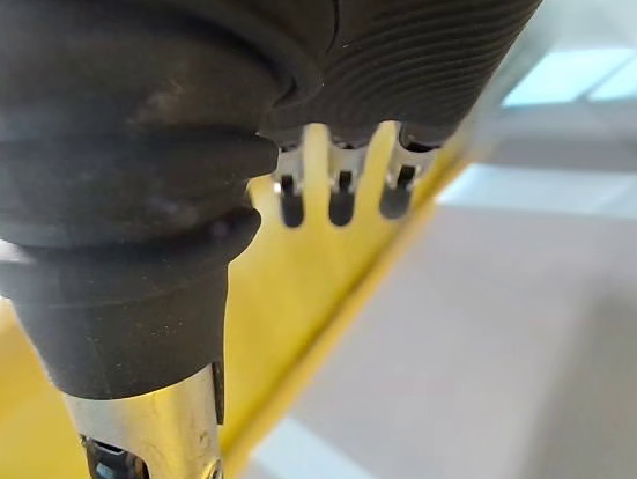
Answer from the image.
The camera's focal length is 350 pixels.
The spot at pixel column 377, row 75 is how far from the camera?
About 7.9 centimeters.

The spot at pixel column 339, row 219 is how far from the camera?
About 21.0 centimeters.

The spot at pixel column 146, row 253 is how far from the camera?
About 5.1 centimeters.

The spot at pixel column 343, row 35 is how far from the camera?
About 6.5 centimeters.

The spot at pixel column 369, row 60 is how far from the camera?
About 7.4 centimeters.

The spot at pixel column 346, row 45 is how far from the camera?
About 6.9 centimeters.

